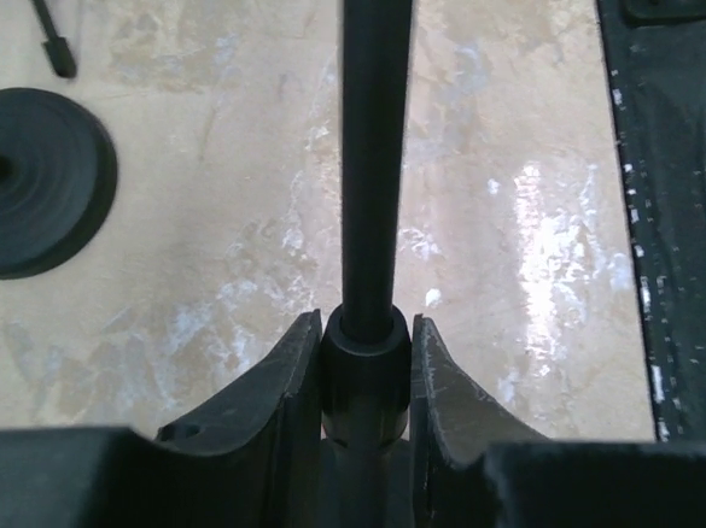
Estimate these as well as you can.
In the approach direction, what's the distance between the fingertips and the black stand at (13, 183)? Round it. The black stand at (13, 183) is 13cm ahead.
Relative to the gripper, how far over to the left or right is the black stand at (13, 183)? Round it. Estimate: 20cm left.
